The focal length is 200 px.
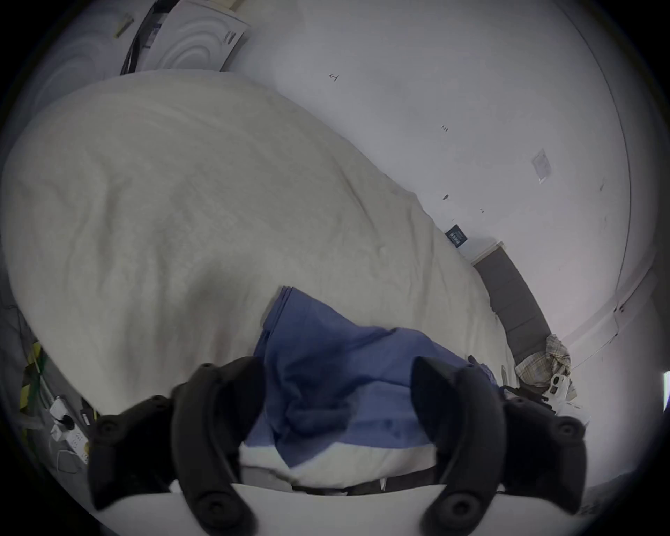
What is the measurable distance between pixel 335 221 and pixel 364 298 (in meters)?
0.138

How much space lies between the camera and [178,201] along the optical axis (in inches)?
6.14

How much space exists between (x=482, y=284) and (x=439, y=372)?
135.0 cm

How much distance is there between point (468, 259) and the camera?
138.4cm

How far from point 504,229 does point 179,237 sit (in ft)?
5.835

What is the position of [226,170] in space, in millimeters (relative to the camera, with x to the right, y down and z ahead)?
(-148, -134, 224)

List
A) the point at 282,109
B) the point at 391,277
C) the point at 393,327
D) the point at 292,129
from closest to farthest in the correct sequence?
the point at 393,327 < the point at 391,277 < the point at 292,129 < the point at 282,109

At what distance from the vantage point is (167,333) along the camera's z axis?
0.104 meters

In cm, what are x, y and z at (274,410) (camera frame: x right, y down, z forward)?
(-4.7, 11.1, 12.4)

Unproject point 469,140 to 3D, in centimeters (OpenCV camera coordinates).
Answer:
(79.6, -76.2, 83.8)

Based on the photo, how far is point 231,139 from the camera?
26.5cm

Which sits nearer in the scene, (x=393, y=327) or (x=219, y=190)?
(x=219, y=190)

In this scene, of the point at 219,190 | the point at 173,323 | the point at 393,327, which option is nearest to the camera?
the point at 173,323

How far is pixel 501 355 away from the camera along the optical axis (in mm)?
668

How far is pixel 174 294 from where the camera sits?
12.0cm

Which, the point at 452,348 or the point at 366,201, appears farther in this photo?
the point at 366,201

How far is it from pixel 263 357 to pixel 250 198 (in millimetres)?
187

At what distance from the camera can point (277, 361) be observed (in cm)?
15.1

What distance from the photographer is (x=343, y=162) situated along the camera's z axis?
0.553 metres

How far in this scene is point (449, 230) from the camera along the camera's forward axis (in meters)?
1.261

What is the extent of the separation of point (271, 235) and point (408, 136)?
1108mm

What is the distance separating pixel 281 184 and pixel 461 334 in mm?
561

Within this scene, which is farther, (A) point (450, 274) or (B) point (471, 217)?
(B) point (471, 217)
